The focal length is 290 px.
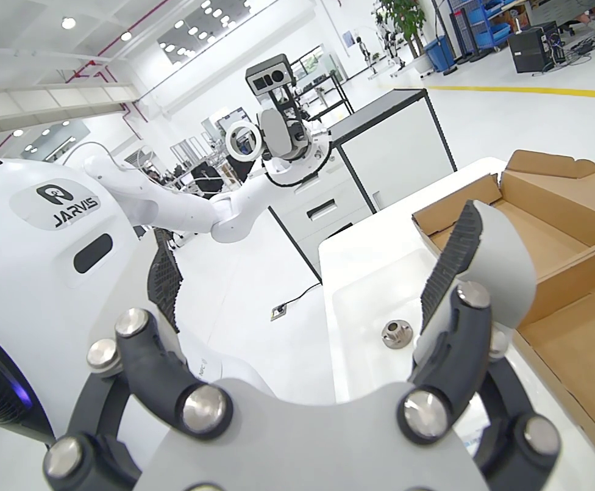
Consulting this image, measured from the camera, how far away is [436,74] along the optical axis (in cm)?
438.3

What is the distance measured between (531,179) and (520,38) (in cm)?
348.9

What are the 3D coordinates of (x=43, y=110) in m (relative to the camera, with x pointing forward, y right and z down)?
(5.085, -4.509, -2.365)

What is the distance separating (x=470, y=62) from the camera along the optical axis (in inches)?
158.74

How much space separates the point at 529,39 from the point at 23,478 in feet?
19.465

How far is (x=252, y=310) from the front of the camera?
2.258m

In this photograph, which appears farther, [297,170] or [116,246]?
[297,170]

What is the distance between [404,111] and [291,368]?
1.317 m

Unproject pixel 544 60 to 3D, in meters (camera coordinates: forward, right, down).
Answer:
(2.503, 2.497, -1.860)

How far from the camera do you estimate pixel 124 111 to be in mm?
6152

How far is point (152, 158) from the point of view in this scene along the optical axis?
6.471 metres

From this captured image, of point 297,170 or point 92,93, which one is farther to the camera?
point 92,93

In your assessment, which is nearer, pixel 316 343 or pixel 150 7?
pixel 316 343

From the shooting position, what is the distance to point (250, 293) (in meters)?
2.483

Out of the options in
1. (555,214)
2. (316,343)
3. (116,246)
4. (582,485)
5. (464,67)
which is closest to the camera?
(582,485)

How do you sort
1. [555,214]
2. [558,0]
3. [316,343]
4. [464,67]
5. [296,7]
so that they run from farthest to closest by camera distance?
[296,7] → [464,67] → [558,0] → [316,343] → [555,214]

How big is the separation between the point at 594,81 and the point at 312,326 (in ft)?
9.650

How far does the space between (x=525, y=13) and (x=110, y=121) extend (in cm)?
725.6

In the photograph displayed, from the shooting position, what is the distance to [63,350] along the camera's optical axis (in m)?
0.324

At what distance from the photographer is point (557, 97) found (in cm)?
210.6

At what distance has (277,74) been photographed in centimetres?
40.5

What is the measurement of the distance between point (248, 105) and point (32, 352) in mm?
6573

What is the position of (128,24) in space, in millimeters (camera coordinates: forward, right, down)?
(5446, -3384, -4341)
